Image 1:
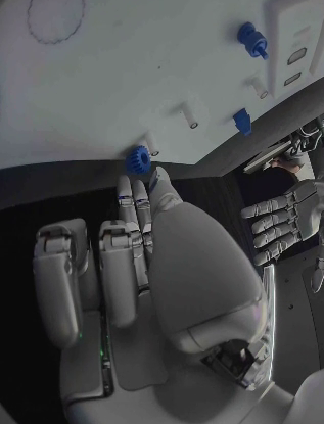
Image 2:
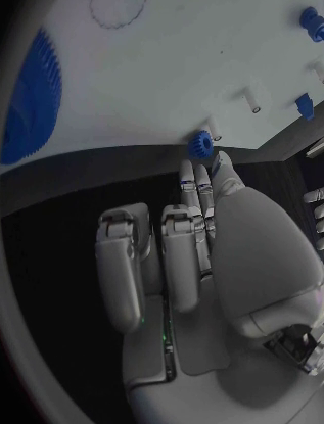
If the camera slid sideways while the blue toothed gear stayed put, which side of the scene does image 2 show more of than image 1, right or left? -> Left.
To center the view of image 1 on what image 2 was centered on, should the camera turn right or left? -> Left.
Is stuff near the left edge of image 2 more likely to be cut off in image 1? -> Yes.
